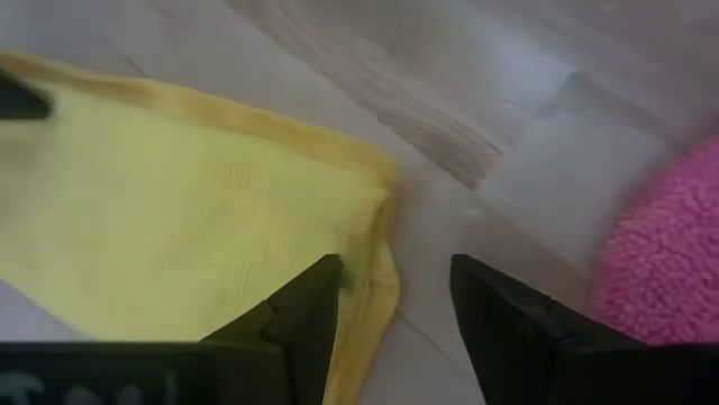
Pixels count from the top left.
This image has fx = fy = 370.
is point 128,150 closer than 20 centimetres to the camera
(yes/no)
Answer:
yes
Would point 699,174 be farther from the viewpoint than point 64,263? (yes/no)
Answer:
no
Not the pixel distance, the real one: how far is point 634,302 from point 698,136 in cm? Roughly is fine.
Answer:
4 centimetres
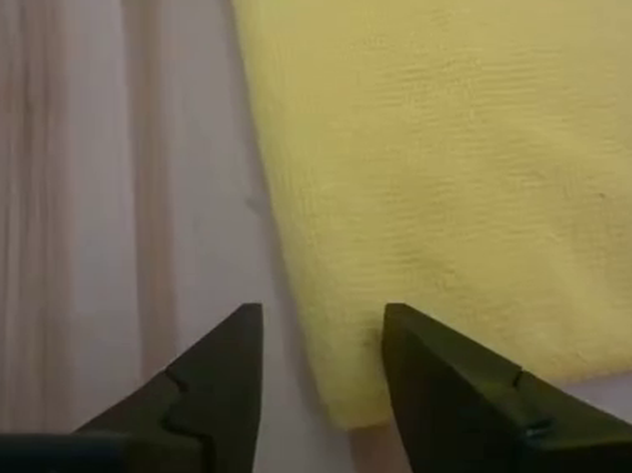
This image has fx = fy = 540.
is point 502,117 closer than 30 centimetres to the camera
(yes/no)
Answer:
yes
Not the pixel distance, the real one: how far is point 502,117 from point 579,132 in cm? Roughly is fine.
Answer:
2 centimetres
